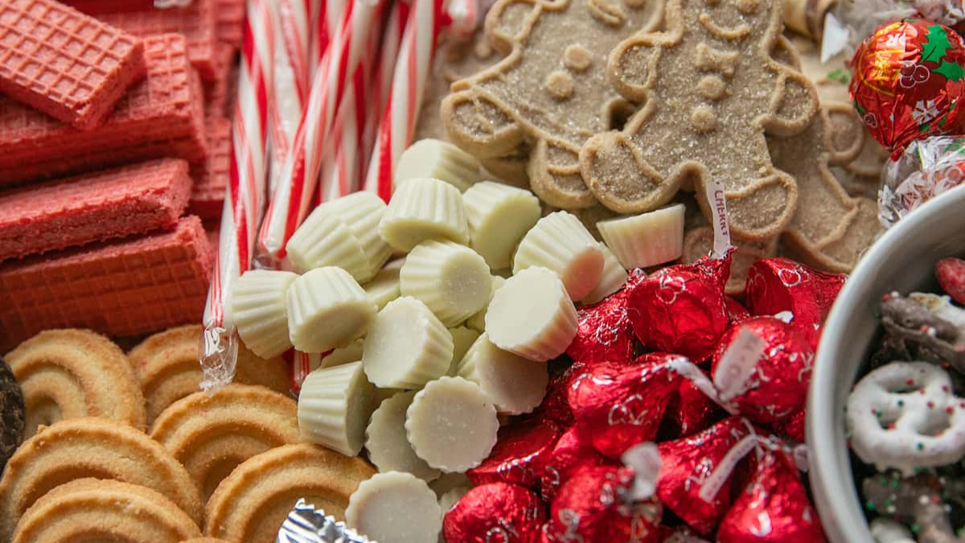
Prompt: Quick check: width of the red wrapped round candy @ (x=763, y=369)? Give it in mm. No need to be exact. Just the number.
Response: 23

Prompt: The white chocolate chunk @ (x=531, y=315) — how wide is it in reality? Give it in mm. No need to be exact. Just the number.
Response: 23

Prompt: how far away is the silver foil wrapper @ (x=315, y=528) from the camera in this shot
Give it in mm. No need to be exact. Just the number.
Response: 308

